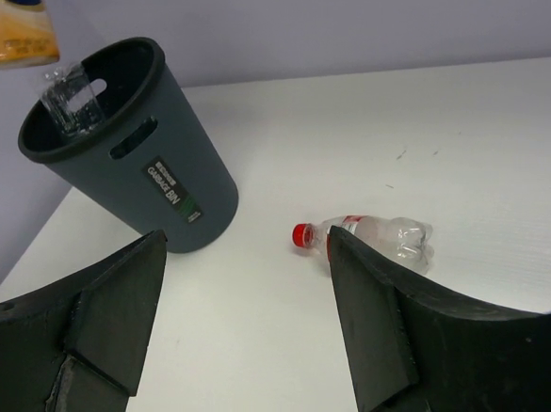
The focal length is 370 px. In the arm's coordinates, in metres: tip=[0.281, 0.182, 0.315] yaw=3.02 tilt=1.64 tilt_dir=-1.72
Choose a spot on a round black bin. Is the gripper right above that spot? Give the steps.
Round black bin: pixel (148, 165)
Going straight down, the gripper lands at: (375, 409)
Gap right in the picture ≈ -0.167 m
Gap up in the picture ≈ 0.215 m
Picture right, in the arm's axes = (cos(yaw), sin(yaw)) = (cos(3.02), sin(3.02)) = (-0.993, 0.121)
Picture up, in the arm's axes = (-sin(yaw), cos(yaw)) = (-0.121, -0.993)
Move = gap right × picture right + gap up × picture up = -0.167 × (-0.993, 0.121) + 0.215 × (-0.121, -0.993) = (0.140, -0.234) m
Target = tip + move = (0.281, 0.182) + (0.140, -0.234) = (0.421, -0.052) m
Distance to move = √(0.140² + (-0.234)²) = 0.273 m
Lined up (within 0.02 m)? 0.273 ≥ 0.02, so no
